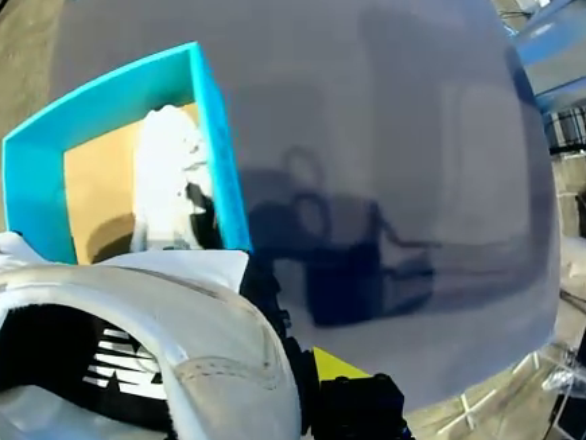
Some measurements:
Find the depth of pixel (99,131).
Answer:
Close to 34.5 centimeters.
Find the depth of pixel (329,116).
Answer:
Close to 38.8 centimeters.
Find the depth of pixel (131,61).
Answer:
Close to 36.5 centimeters.
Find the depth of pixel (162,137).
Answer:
Close to 29.6 centimeters.
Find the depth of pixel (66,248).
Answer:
Close to 34.0 centimeters.
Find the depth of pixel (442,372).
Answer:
Close to 41.1 centimeters.
